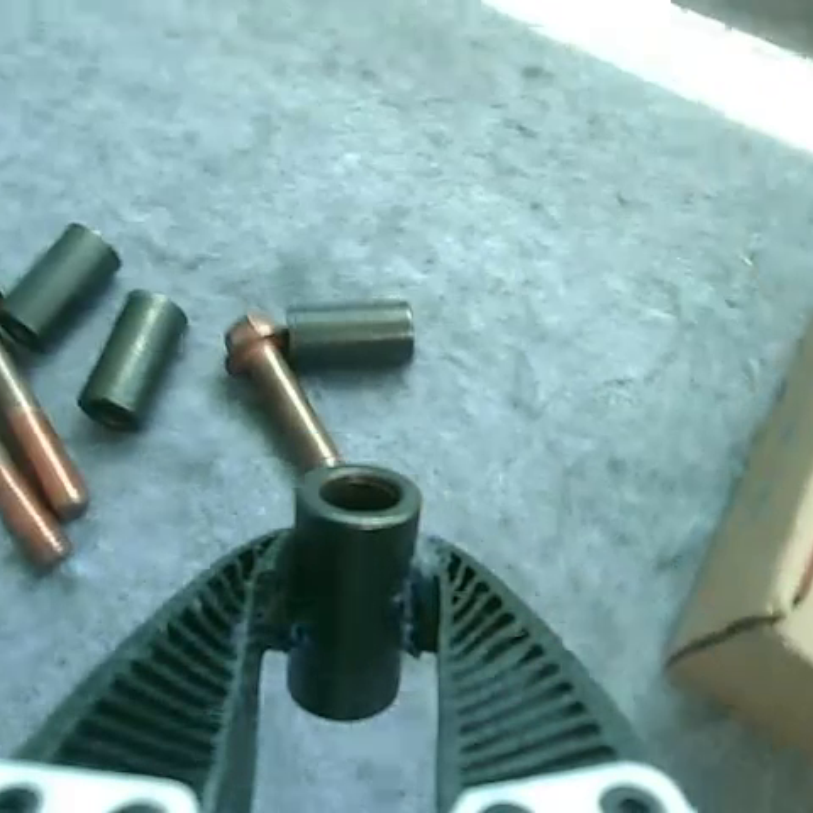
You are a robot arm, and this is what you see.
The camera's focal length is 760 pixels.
The black cylindrical metal sleeve located at column 119, row 393 — how wide is it in reality? No need to be exact. My estimate is 17 mm.
